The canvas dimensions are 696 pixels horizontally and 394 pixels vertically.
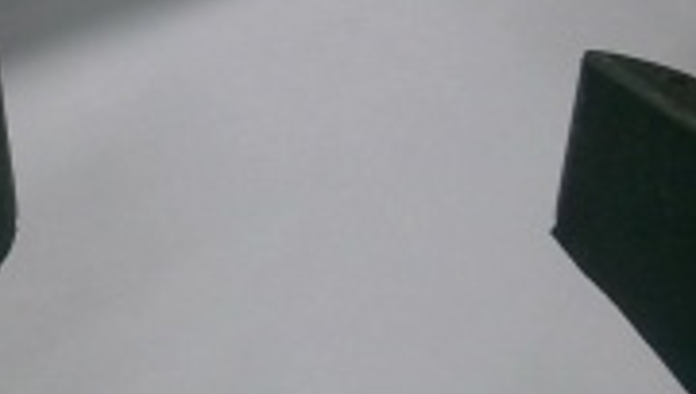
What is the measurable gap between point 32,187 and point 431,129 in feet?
0.44

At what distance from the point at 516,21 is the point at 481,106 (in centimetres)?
5.3

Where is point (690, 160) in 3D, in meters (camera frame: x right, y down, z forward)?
(0.035, -0.004, 0.092)

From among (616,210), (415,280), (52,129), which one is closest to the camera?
(616,210)

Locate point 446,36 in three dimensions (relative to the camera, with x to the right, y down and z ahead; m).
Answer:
(0.036, -0.060, 0.317)

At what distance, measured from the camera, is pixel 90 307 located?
0.686 ft

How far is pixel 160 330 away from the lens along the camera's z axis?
0.21 metres

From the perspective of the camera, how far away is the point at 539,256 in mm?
282

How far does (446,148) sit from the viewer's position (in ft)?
0.95

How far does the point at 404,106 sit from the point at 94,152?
4.33 inches

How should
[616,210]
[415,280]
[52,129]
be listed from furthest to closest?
[415,280]
[52,129]
[616,210]

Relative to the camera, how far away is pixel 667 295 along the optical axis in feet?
0.32

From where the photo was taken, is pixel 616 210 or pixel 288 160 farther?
pixel 288 160

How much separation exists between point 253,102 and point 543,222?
0.10m

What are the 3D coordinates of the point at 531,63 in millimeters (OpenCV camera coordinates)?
(69, -52, 330)

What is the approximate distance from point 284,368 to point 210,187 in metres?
0.06

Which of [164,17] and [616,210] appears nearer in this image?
[616,210]

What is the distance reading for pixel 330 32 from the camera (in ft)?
0.97

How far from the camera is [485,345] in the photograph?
0.841 feet

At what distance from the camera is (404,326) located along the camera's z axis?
0.813ft

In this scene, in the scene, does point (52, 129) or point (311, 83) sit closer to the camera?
point (52, 129)

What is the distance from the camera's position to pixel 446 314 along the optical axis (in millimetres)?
256
